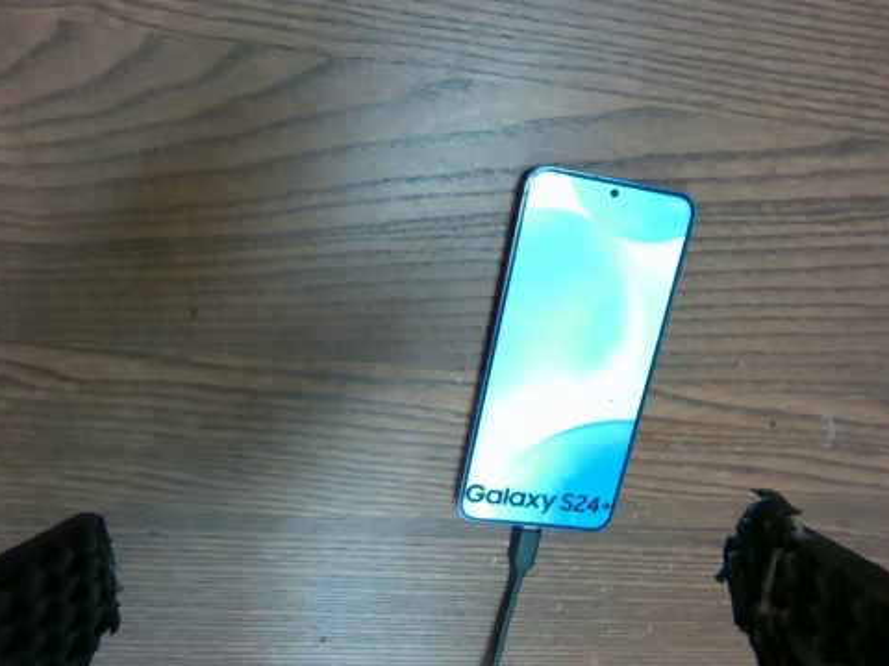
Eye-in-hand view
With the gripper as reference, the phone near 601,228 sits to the right.
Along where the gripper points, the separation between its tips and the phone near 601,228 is 0.170 m.
